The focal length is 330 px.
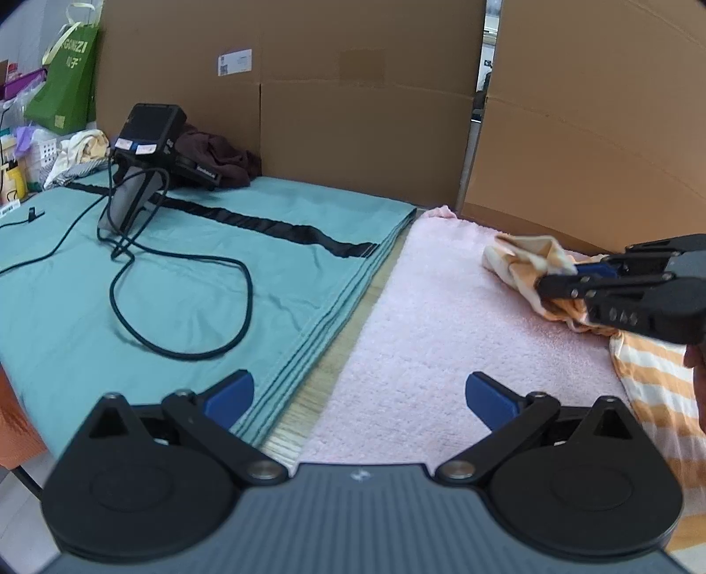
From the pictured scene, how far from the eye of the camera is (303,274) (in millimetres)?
278

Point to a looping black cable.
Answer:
[185,349]

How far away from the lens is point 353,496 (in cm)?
5.1

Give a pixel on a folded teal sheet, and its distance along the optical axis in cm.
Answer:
[177, 283], 24.9 cm

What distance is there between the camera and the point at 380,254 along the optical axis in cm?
31.2

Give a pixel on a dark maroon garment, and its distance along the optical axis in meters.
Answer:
(221,155), 0.454 meters

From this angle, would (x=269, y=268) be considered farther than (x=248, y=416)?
Yes

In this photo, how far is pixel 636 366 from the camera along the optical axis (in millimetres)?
196

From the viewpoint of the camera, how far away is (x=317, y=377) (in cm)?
19.1

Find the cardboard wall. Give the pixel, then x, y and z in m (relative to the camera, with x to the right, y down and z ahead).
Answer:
(362, 115), at (0.000, -0.246, 0.409)

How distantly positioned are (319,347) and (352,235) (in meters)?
0.172

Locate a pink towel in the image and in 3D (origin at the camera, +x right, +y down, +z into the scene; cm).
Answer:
(424, 327), at (4.3, 2.3, 22.6)

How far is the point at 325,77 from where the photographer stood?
15.46 inches

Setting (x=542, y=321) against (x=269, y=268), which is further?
(x=269, y=268)

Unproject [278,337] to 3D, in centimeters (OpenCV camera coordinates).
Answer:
(-5.5, 2.8, 21.0)

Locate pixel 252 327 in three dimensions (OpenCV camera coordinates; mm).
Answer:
(-75, 22, 216)

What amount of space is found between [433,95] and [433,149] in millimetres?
74

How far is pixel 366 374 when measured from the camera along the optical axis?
0.606 ft

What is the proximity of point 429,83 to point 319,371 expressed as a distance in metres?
0.372

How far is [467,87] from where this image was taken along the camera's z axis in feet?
1.113

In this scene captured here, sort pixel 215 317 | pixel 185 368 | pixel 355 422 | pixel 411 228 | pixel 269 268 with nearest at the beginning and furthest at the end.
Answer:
pixel 355 422
pixel 185 368
pixel 215 317
pixel 269 268
pixel 411 228

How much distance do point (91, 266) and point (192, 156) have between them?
0.745 ft
